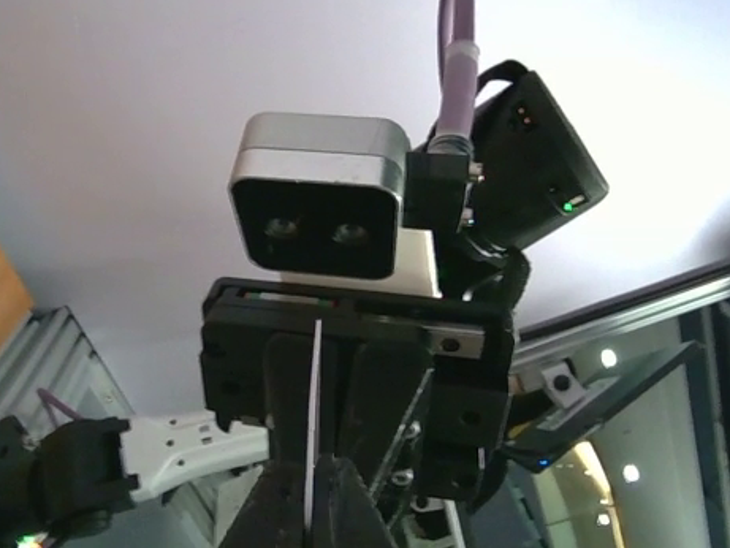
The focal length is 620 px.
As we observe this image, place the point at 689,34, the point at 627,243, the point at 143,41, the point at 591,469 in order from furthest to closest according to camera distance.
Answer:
the point at 591,469, the point at 627,243, the point at 689,34, the point at 143,41

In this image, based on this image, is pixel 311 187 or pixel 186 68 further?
pixel 186 68

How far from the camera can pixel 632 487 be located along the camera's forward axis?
4007 mm

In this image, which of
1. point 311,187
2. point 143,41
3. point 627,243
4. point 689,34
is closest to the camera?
point 311,187

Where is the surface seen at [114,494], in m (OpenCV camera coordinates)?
(-0.197, 0.174, 0.470)

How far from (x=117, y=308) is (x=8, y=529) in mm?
339

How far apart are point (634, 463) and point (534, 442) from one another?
363.4 centimetres

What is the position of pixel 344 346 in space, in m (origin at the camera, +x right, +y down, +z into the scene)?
(-0.007, 0.022, 0.187)

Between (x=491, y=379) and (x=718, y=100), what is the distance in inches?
28.07

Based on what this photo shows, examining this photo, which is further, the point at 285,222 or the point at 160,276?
the point at 160,276

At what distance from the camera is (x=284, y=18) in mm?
654

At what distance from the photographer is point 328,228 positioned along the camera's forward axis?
160mm

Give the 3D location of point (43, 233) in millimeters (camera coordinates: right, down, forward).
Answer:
(-388, -49, 711)

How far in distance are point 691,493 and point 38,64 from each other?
14.720 feet

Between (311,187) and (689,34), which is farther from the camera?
(689,34)

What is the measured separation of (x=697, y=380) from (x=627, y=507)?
1022 mm

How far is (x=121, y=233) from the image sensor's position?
0.728 m

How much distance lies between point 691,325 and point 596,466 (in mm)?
1130

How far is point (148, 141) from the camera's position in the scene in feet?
2.252

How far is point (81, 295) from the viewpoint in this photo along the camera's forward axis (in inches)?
29.78

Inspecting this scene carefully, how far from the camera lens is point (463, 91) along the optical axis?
0.625 ft

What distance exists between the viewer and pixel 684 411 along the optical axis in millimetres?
3758

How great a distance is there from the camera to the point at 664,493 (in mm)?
4051
